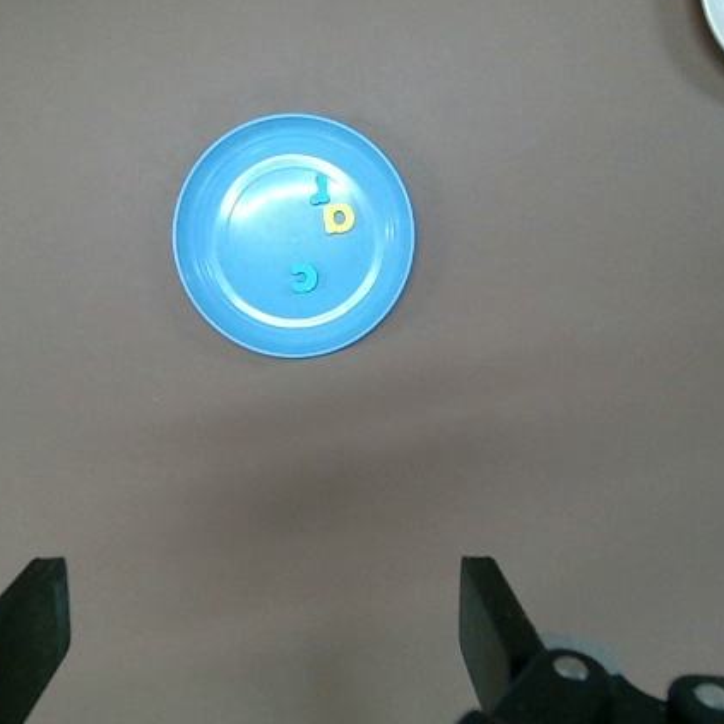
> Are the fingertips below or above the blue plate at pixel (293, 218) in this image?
below
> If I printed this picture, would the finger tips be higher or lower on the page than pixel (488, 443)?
lower
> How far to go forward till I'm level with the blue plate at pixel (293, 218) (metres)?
0.405 m
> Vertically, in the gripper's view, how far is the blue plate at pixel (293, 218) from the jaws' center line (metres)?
up: 0.113 m
